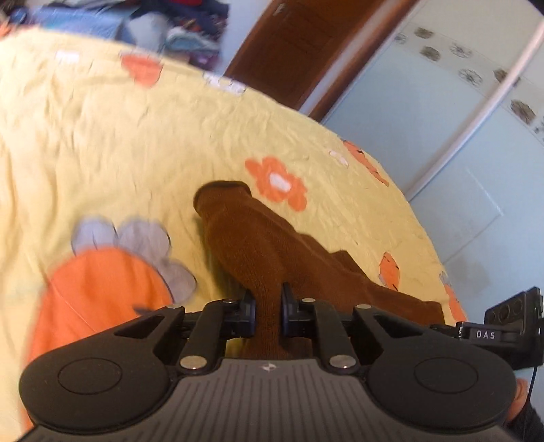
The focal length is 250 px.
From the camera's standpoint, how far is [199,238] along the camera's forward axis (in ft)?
0.65

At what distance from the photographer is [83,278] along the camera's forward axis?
0.409ft

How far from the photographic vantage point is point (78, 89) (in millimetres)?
217

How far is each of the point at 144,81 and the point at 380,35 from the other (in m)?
1.35

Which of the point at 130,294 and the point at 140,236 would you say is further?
the point at 140,236

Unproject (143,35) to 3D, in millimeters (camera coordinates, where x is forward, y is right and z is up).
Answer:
(1112, -777, 1185)

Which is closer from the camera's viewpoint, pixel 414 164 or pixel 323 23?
pixel 414 164

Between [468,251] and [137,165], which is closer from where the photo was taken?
[137,165]

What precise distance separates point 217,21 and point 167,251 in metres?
2.00

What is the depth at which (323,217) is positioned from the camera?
0.32 meters

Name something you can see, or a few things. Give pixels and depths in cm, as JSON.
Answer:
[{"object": "bed", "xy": [119, 135], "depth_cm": 21.7}]

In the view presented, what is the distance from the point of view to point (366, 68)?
1.14 metres

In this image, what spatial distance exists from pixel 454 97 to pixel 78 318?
46.25 inches

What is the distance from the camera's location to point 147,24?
1088 millimetres

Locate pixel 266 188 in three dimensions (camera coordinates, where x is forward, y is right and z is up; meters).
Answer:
(0.295, -0.003, 0.044)

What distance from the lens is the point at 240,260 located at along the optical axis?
0.15m

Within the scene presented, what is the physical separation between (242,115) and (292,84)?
7.356 feet

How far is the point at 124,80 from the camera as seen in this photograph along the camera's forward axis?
0.28 metres
